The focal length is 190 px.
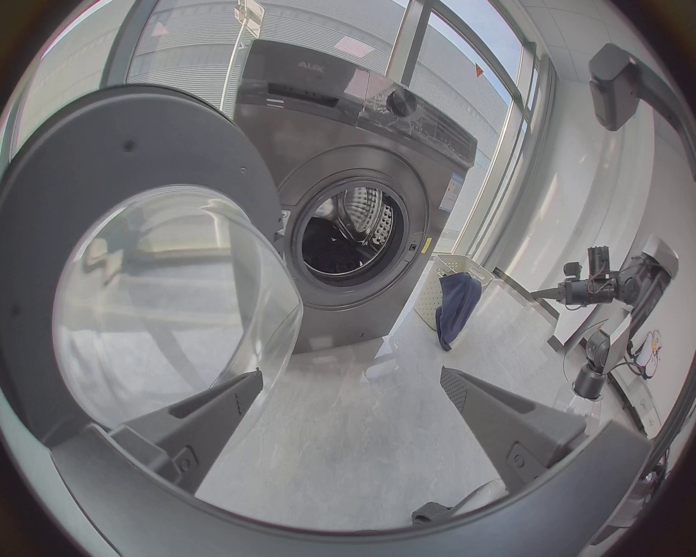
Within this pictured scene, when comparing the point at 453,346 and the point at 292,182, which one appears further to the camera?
the point at 453,346

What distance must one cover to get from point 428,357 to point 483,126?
6.628ft

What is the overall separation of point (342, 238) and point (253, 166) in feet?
1.846

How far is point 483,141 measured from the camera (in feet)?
4.261

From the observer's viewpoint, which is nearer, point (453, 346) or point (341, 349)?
point (341, 349)

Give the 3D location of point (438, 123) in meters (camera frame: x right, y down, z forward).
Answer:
(0.207, -0.354, 0.326)

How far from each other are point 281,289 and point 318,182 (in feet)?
0.747

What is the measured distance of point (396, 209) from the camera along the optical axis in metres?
0.470

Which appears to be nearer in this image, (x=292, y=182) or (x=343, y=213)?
(x=292, y=182)

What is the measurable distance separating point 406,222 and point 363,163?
0.667ft

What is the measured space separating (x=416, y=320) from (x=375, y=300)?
1.656 ft

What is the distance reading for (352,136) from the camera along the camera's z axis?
0.989 feet

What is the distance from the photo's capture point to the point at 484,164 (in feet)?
4.833

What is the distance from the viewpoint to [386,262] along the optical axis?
0.575 meters

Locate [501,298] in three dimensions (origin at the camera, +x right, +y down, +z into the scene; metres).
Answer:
(1.558, 0.205, 1.574)

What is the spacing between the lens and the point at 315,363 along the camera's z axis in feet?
2.174

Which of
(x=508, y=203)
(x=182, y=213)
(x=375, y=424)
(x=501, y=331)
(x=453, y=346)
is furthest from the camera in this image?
(x=508, y=203)

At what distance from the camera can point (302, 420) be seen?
0.483 meters

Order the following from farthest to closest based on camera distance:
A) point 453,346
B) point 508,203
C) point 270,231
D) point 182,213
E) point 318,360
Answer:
point 508,203 > point 453,346 > point 318,360 > point 270,231 > point 182,213

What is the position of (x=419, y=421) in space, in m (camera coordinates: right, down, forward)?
(0.254, 0.510, 0.545)

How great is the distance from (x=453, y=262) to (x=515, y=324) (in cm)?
93.2

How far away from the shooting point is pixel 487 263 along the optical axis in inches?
77.46

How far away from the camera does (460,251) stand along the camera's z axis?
201.1 centimetres
